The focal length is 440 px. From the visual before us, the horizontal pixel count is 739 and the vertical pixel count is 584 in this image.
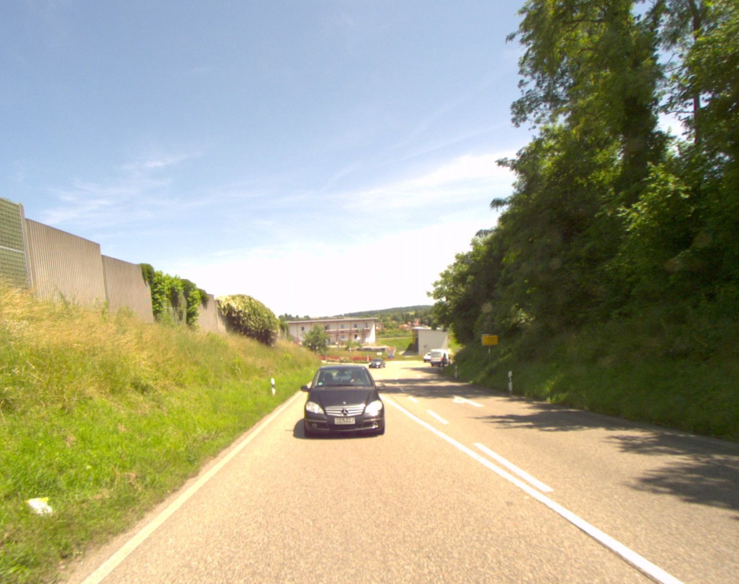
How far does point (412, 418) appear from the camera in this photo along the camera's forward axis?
12533mm

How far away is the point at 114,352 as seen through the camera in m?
10.1

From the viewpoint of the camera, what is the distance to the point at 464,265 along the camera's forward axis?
52.5 m

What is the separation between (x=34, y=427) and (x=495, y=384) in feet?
72.2

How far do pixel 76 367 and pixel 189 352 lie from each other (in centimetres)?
973

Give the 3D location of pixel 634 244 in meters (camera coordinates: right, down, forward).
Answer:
(8.11, -1.30, 14.63)

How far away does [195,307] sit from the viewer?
29893mm

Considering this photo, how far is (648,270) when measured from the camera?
1406 centimetres

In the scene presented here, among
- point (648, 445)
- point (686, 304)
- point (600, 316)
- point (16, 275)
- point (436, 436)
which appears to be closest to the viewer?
point (648, 445)

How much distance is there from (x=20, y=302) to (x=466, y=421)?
12510 millimetres

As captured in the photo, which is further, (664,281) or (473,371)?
(473,371)

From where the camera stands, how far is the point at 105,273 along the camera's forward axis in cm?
2050

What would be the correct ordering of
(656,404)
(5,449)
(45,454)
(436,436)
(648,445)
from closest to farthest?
(5,449) < (45,454) < (648,445) < (436,436) < (656,404)

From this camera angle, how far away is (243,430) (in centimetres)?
1028

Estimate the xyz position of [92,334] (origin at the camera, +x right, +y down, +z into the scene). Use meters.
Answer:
(-6.99, 1.06, 10.47)

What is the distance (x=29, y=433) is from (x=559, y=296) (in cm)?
2169

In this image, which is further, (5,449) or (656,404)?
(656,404)

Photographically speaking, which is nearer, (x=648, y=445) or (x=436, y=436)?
(x=648, y=445)

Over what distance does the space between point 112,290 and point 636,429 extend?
861 inches

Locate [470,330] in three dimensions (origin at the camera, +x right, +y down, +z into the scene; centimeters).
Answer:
(1082, 449, 4878)

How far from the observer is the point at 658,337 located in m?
13.4

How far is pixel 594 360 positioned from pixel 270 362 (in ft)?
71.2

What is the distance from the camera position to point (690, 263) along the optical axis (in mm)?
12764
